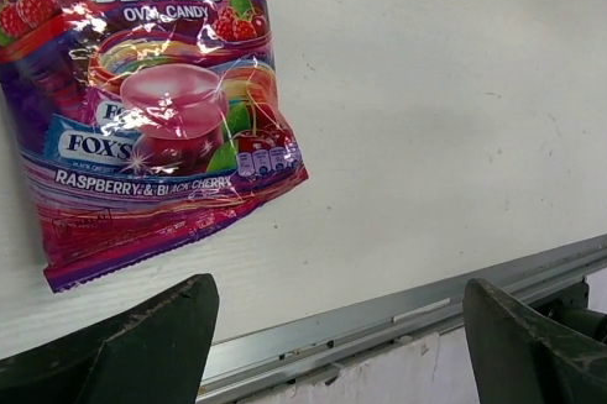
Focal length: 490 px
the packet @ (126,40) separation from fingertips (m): 0.13
